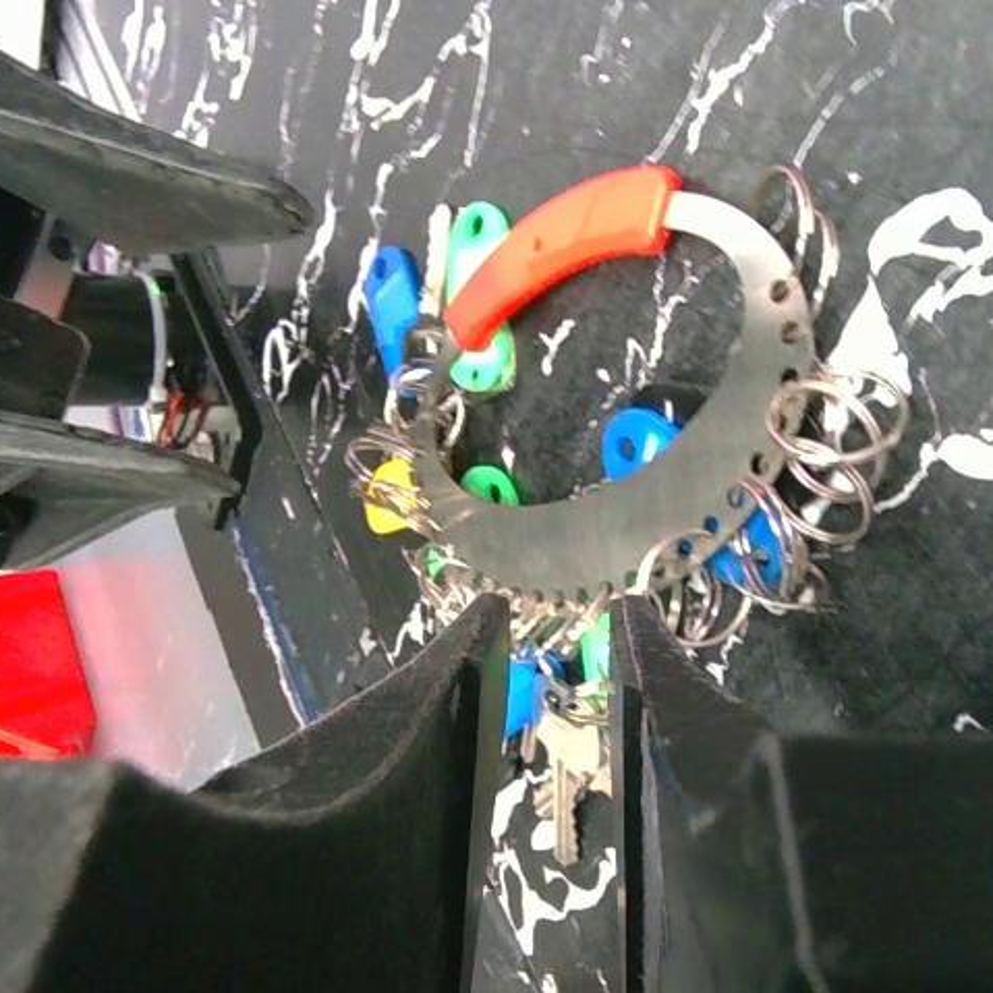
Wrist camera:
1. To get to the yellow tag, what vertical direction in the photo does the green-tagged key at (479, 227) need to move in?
down
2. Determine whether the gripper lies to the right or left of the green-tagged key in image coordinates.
right
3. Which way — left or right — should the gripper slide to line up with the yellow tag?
left
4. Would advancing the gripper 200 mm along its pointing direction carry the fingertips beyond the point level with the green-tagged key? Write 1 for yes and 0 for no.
1
